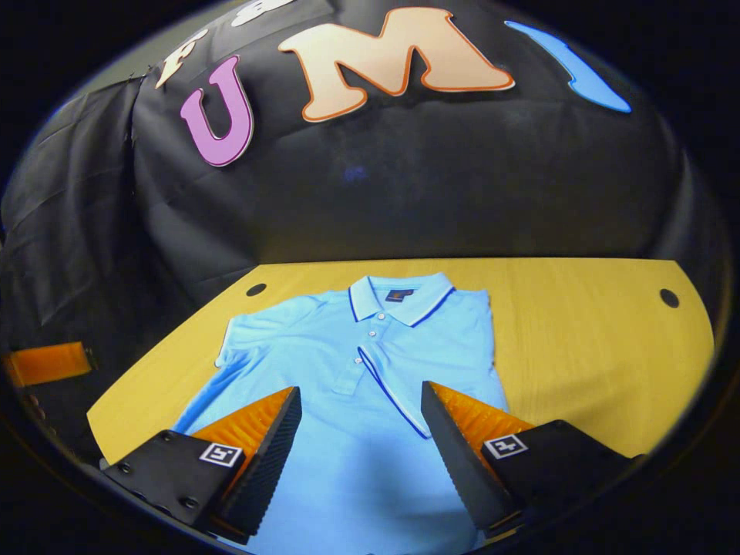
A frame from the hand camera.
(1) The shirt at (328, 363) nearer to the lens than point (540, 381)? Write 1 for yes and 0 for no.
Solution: 0
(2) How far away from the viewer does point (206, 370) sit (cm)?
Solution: 29.4cm.
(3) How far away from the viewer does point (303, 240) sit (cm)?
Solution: 52.3cm.
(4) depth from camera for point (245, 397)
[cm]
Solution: 23.6cm.
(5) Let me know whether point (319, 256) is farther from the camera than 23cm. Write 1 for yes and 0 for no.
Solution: 1
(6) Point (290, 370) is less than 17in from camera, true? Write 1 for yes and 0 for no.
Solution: 1
